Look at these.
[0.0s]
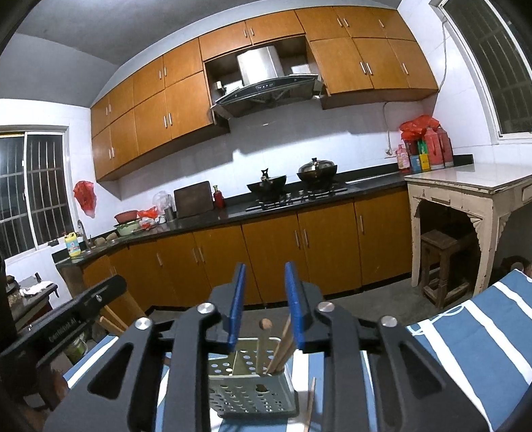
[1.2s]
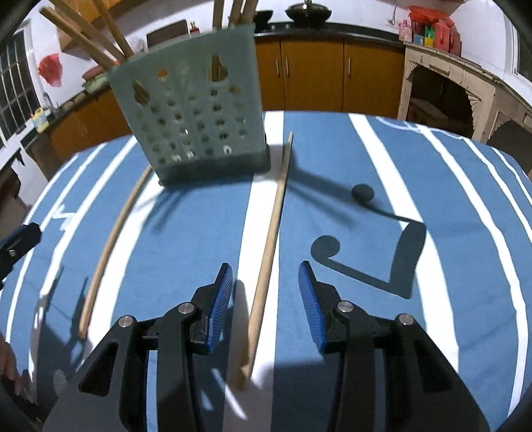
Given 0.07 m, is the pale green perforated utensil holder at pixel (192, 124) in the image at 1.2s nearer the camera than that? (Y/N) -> N
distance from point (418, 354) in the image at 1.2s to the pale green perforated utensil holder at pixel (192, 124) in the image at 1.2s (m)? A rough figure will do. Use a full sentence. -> The estimated distance from the pale green perforated utensil holder at pixel (192, 124) in the image at 1.2s to point (418, 354) in the image at 1.2s is 0.2 m.
